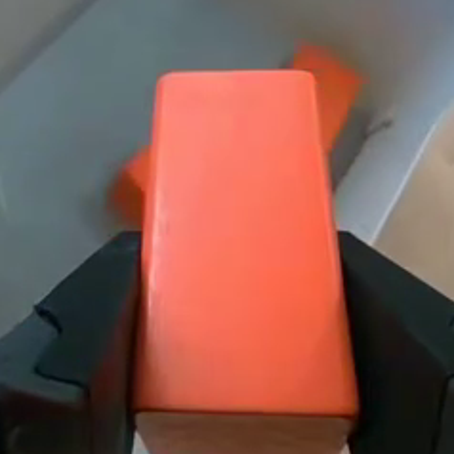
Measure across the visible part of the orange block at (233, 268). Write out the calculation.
Actual size ≈ 2.9 cm
Opposite edges: (142, 269), (341, 267)
Size in pixels = √((341 - 142)² + (269 - 267)²) = 199 px
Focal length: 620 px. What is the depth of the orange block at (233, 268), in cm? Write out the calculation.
Depth = focal length × actual size / size in pixels = 620 × 2.9 / 199 = 9.0 cm
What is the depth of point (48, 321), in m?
0.072
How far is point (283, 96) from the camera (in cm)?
11.2
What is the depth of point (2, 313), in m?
0.199
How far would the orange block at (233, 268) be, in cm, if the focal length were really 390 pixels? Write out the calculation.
Depth = focal length × actual size / size in pixels = 390 × 2.9 / 199 = 5.7 cm
